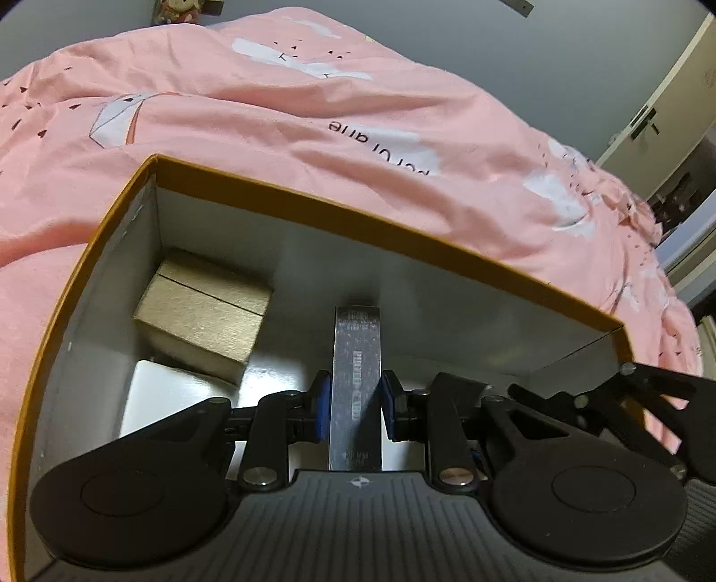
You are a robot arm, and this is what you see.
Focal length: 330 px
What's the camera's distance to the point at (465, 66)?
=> around 137 centimeters
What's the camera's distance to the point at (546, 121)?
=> around 147 centimeters
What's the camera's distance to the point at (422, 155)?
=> around 38 centimeters
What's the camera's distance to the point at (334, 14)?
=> around 122 centimeters
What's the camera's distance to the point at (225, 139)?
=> around 24 centimeters
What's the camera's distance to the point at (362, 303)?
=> around 18 centimeters
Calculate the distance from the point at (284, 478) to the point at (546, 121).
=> around 207 centimeters
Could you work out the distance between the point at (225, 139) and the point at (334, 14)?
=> around 164 centimeters
